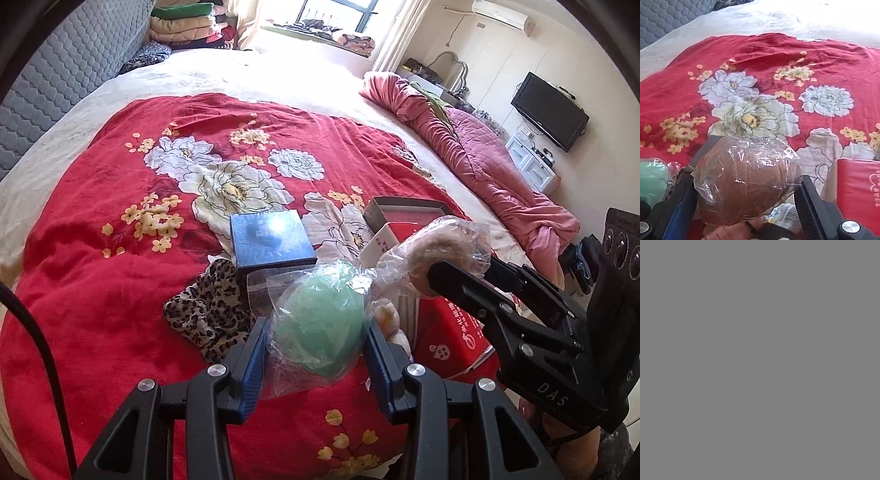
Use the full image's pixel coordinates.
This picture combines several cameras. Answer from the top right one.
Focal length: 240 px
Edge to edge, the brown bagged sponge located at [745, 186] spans 0.048 m.
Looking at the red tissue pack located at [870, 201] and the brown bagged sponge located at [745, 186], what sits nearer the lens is the brown bagged sponge.
